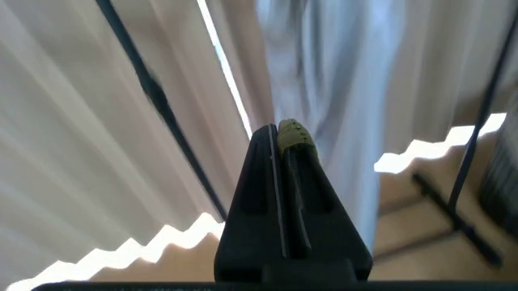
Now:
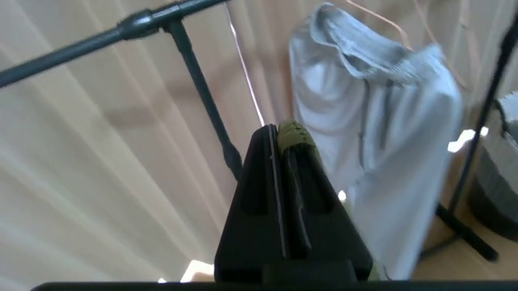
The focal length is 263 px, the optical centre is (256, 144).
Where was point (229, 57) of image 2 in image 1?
out of view
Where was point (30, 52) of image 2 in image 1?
out of view
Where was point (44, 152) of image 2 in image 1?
out of view
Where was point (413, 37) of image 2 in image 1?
out of view
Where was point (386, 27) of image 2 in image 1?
out of view
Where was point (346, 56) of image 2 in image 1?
out of view
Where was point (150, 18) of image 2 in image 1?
out of view
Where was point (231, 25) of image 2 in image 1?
out of view
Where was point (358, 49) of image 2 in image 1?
out of view
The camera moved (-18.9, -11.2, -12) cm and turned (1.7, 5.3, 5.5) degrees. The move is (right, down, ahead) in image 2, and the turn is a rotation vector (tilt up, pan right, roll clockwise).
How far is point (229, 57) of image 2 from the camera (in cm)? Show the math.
Same point in image 1: out of view, so can't triangulate
Depth by eye ≈ 61.7 cm
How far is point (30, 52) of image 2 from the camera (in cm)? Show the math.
Same point in image 1: out of view, so can't triangulate
Depth by eye ≈ 48.0 cm
